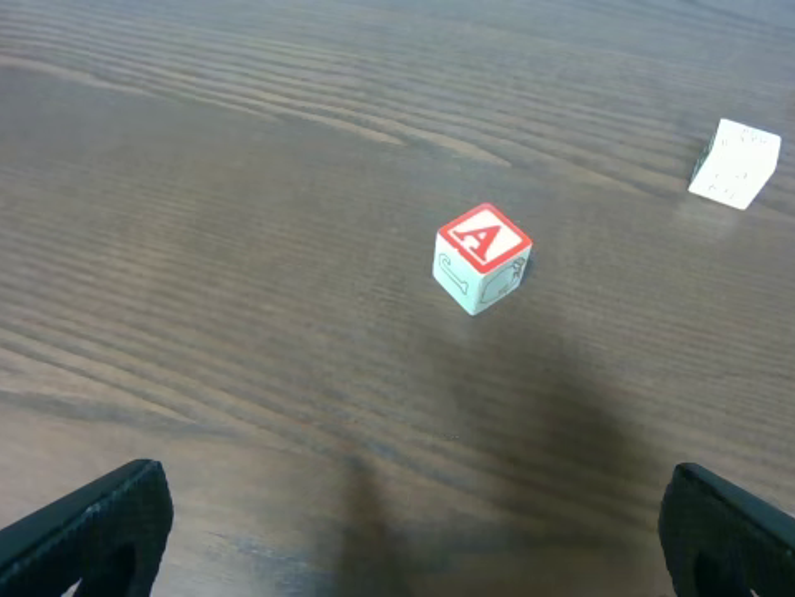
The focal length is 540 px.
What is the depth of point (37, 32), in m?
0.359
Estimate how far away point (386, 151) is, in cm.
29.9
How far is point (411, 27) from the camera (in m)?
0.375
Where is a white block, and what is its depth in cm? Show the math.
Pixel: (741, 156)
Edges: (723, 203), (748, 126)
Size in pixels = sqrt((748 - 723)^2 + (203 - 126)^2) = 81 px
Real size ≈ 4.0 cm
Distance from the camera = focal length * real size / size in pixels = 540 * 4.0 / 81 = 26.7 cm
